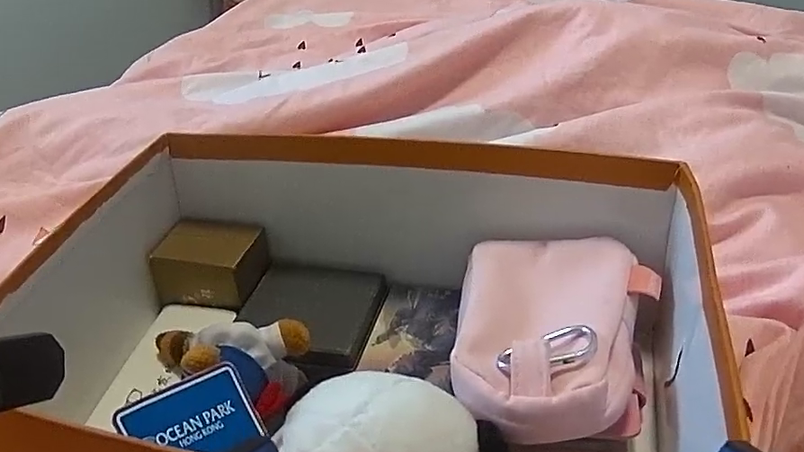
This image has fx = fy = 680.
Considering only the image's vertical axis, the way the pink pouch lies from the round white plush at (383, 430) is up.
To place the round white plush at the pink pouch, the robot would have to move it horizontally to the right in the image.
